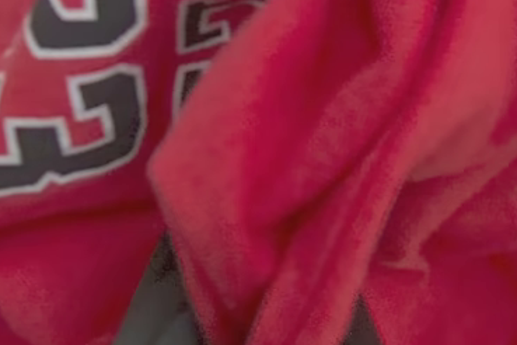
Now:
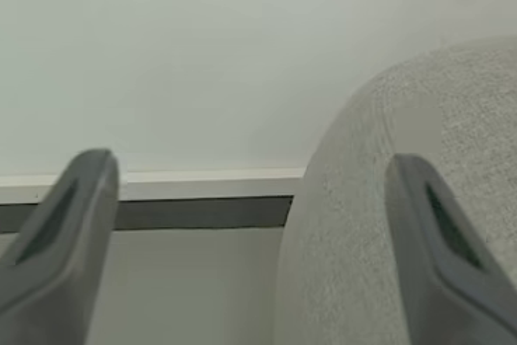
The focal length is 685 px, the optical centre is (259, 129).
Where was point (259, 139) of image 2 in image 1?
out of view
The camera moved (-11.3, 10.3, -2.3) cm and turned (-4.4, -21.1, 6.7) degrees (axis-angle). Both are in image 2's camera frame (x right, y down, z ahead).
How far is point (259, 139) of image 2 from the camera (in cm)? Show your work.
Same point in image 1: out of view, so can't triangulate
Depth ≈ 63.9 cm
